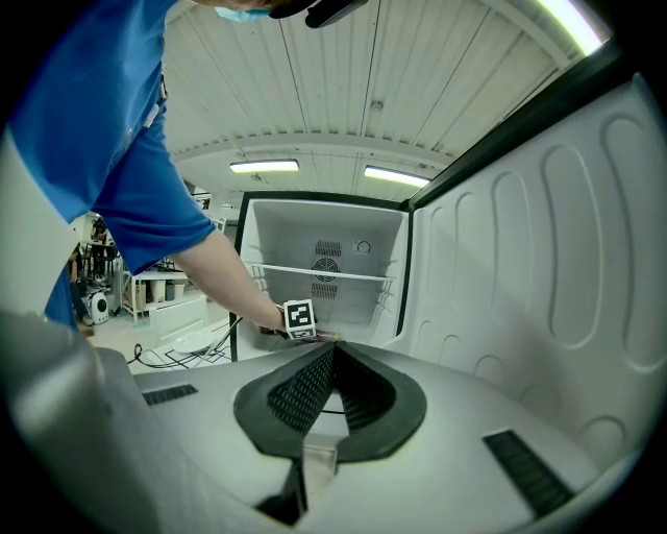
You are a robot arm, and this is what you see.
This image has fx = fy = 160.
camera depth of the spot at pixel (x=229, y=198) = 373cm.
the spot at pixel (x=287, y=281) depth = 54cm.
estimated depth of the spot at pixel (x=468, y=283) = 15cm.
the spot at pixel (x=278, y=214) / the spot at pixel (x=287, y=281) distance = 24cm.
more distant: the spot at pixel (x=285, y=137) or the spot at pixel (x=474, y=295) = The spot at pixel (x=285, y=137).
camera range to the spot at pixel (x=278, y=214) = 40cm.
